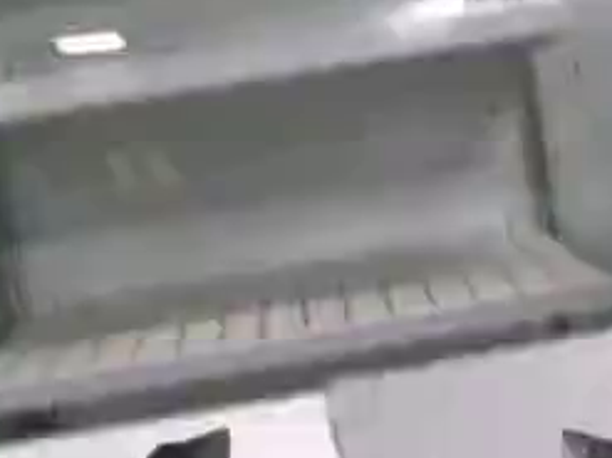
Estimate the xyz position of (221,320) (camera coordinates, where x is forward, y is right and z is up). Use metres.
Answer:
(1.176, -0.119, -0.132)

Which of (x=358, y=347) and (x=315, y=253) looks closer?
(x=358, y=347)

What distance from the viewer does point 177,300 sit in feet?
4.294

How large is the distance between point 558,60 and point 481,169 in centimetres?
26.1

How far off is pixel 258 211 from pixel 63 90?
18.74 inches

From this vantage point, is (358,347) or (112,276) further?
(112,276)

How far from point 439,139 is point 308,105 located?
0.762ft

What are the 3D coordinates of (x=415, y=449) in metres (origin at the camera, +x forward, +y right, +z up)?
(0.564, 0.076, -0.154)

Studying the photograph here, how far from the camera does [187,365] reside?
1.056 m

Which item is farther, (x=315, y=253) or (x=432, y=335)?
(x=315, y=253)

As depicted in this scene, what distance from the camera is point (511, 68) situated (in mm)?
1374

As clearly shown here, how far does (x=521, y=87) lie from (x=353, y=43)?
1.550ft

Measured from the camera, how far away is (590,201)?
3.802ft

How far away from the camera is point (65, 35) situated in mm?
1378

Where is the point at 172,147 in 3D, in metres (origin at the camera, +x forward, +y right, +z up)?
(1.385, -0.222, 0.136)

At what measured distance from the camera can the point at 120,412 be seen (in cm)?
140.2

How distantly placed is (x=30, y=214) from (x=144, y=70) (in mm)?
492

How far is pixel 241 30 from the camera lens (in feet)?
4.576

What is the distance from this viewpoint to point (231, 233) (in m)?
1.411

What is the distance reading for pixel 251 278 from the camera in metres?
1.369

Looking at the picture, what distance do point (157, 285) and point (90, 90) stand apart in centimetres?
48.5
